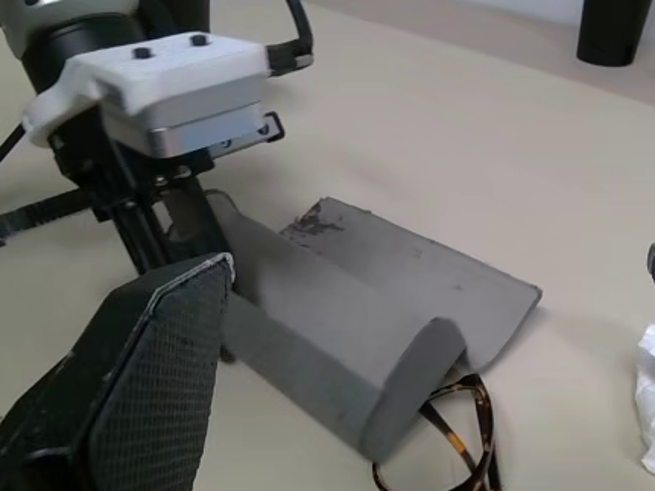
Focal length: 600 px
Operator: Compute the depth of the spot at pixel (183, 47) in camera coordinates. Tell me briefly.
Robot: Close to 19.7 cm.
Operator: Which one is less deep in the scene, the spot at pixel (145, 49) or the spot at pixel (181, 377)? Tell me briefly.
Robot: It looks like the spot at pixel (181, 377) is nearer.
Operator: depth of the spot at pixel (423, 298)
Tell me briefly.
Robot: Close to 28.9 cm.
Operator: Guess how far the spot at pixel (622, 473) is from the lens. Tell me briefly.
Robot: 20.9 cm, roughly.
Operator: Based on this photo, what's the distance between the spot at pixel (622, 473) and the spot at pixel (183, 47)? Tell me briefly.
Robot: That's roughly 21.3 cm.
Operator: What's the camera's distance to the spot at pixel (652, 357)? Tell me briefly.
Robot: That's 23.1 cm.
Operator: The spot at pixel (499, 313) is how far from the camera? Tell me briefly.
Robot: About 27.6 cm.
